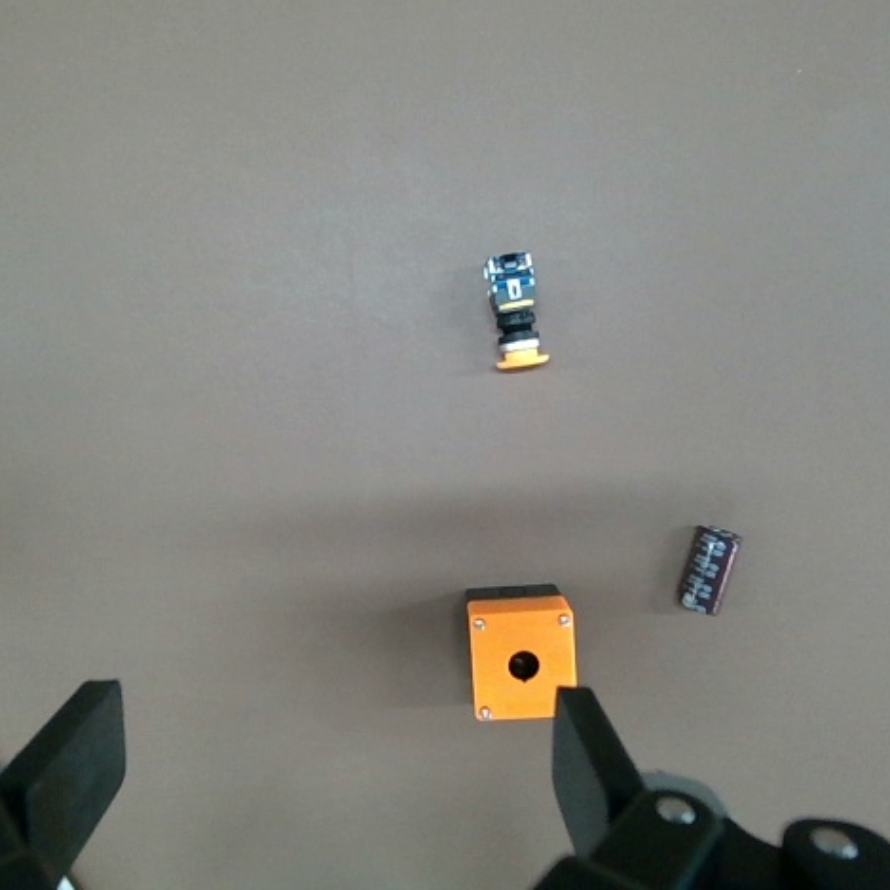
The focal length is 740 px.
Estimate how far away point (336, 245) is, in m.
0.549
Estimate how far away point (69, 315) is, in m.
0.566
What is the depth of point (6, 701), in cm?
60.3
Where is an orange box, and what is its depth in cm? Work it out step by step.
Position in the image: (522, 625)
Edges: (519, 586), (525, 717)
Span in the image = sqrt((525 - 519)^2 + (717 - 586)^2) = 131 px
Real span: about 9.1 cm
Distance = focal length * real span / span in the image = 740 * 9.1 / 131 = 51.4 cm
